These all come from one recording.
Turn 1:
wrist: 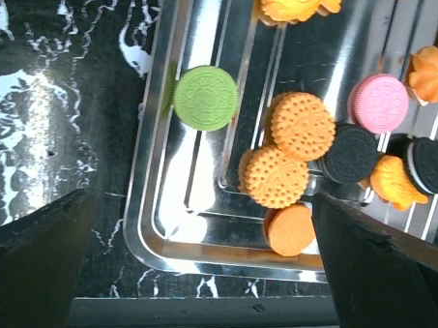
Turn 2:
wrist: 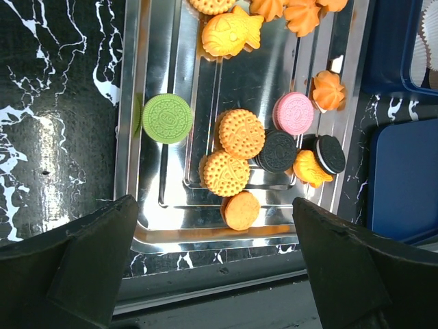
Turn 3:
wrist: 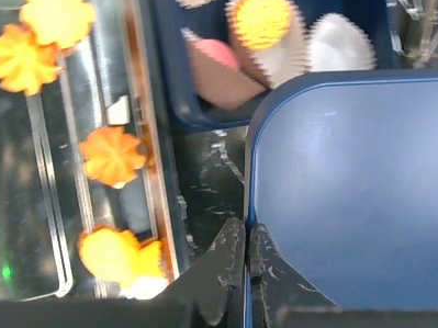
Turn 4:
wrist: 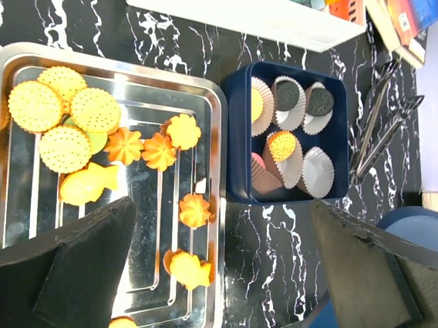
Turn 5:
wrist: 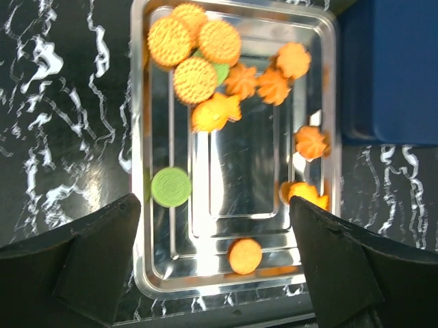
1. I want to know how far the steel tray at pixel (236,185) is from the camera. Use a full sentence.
Looking through the camera, the steel tray at pixel (236,185) is about 324 millimetres away.
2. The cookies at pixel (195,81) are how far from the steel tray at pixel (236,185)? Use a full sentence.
The segment joining the steel tray at pixel (236,185) and the cookies at pixel (195,81) has a length of 129 millimetres.
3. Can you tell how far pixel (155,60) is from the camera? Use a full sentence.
From the lens, pixel (155,60) is about 289 millimetres away.
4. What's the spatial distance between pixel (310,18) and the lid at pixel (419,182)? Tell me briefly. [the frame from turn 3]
Straight-line distance, pixel (310,18) to the lid at pixel (419,182): 264 millimetres.
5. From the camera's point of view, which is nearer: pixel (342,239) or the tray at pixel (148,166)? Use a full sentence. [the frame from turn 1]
Between pixel (342,239) and the tray at pixel (148,166), the lens is nearest to pixel (342,239).
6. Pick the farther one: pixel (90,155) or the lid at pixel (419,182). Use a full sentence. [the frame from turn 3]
Between pixel (90,155) and the lid at pixel (419,182), the greater distance from the camera belongs to pixel (90,155).
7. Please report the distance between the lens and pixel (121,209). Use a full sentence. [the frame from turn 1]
The distance between the camera and pixel (121,209) comes out to 266 millimetres.
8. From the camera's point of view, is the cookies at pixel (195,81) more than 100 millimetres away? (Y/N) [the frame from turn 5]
Y
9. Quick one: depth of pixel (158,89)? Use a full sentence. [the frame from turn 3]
Pixel (158,89) is at a depth of 325 millimetres.
